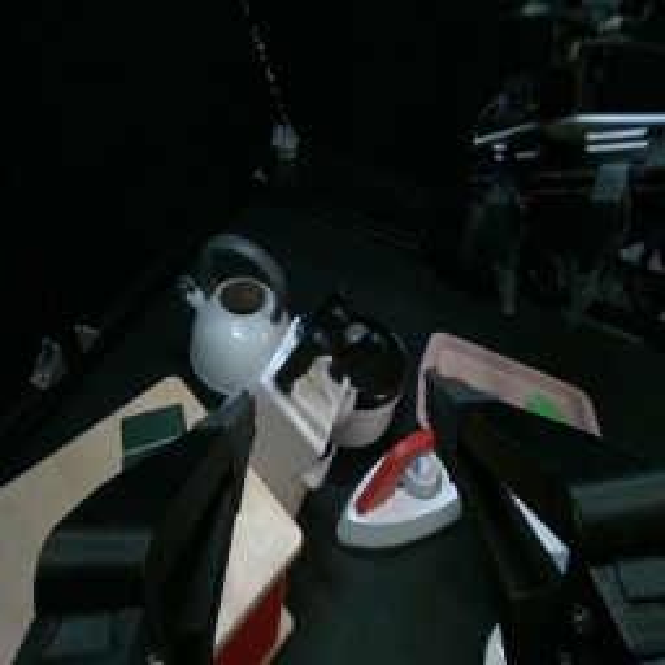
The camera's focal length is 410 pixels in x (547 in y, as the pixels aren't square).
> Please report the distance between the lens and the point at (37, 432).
About 37.9 centimeters
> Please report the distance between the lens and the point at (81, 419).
About 39.0 centimeters
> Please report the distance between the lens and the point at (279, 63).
About 67.5 centimeters
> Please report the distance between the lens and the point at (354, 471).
About 39.1 centimeters
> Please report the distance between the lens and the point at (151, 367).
About 43.6 centimeters
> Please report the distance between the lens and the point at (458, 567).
About 34.8 centimeters
